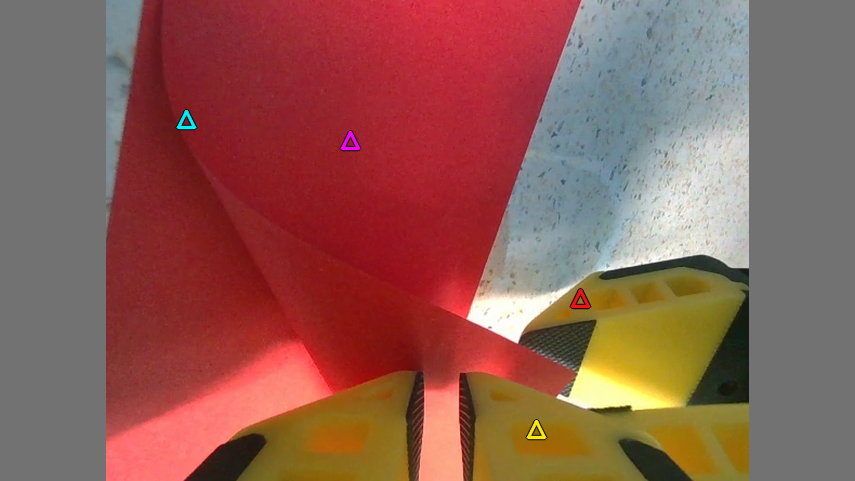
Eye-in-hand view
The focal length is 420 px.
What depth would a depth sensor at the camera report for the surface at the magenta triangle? I'd estimate 9 cm.
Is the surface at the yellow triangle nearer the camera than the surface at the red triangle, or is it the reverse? The surface at the yellow triangle is closer to the camera.
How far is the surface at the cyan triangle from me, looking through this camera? 7 cm from the camera.
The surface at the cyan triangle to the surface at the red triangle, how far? Looks like 11 cm.
